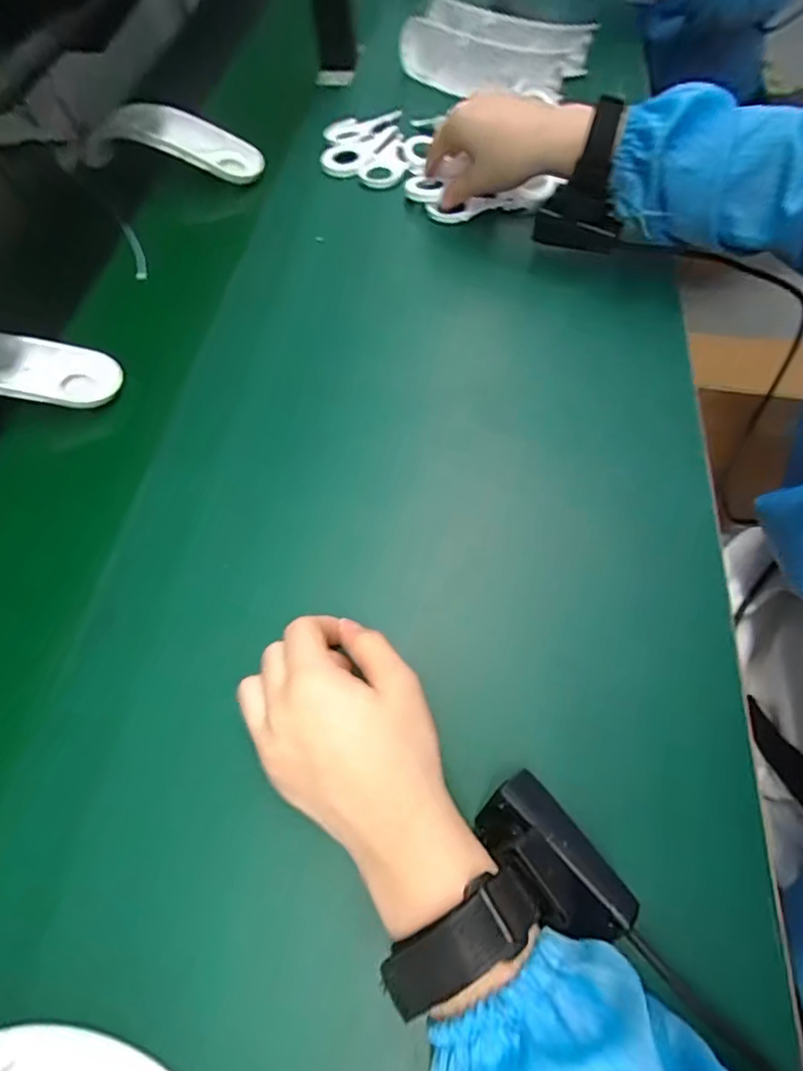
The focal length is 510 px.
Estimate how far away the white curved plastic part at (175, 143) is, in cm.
56.6
